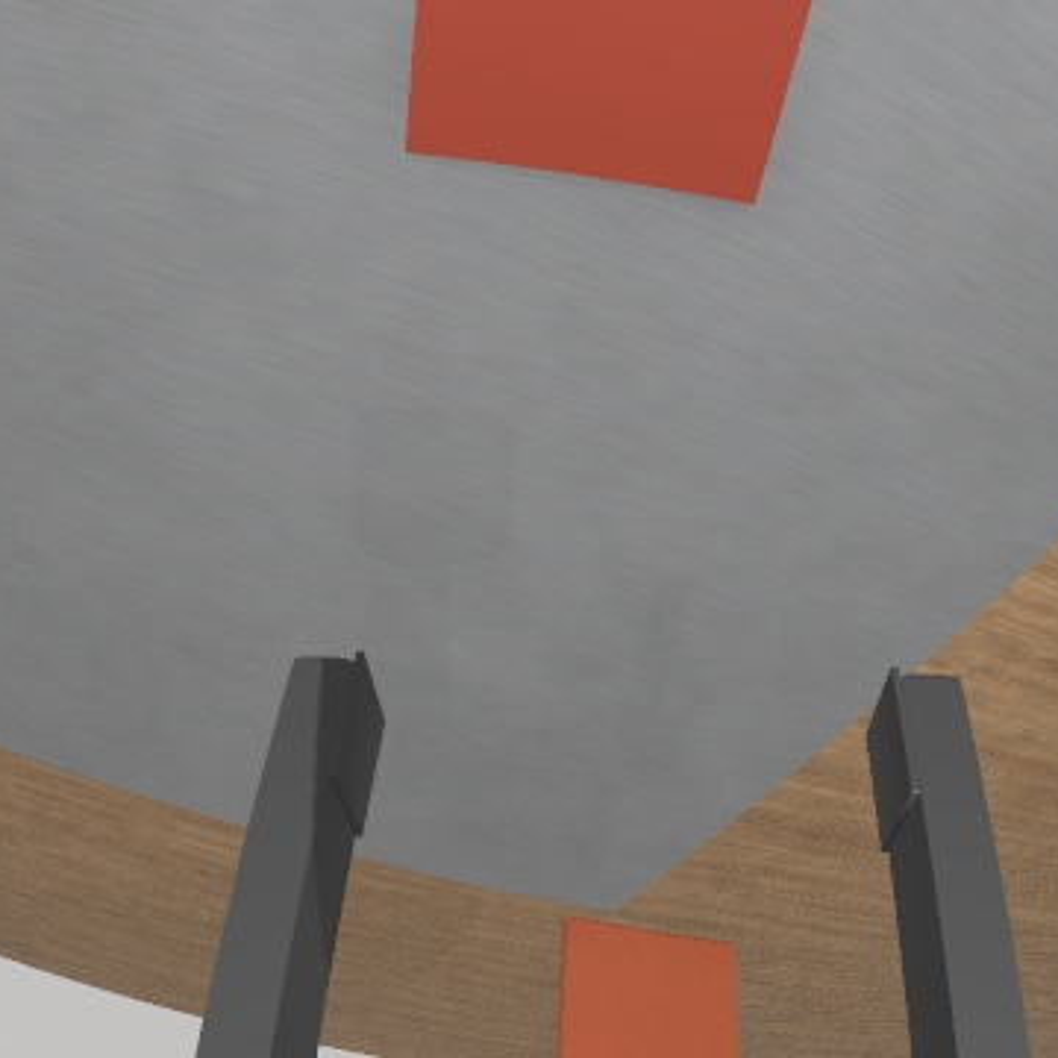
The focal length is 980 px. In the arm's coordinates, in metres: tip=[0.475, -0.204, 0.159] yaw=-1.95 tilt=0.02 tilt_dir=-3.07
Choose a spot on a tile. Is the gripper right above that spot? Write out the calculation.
Tile: pixel (606, 86)
Spot straight below the gripper: (634, 178)
Gap right in the picture ≈ -0.007 m
Gap up in the picture ≈ 0.027 m
Picture right, in the arm's axes = (cos(yaw), sin(yaw)) = (cos(-1.95), sin(-1.95)) = (-0.370, -0.929)
Picture up, in the arm's axes = (-sin(yaw), cos(yaw)) = (0.929, -0.370)
Move = gap right × picture right + gap up × picture up = -0.007 × (-0.370, -0.929) + 0.027 × (0.929, -0.370) = (0.028, -0.003) m
New position = tip + move = (0.475, -0.204) + (0.028, -0.003) = (0.503, -0.207) m
Length of the move = √(0.028² + (-0.003)²) = 0.028 m
Lined up (within 0.02 m)? 0.028 ≥ 0.02, so no
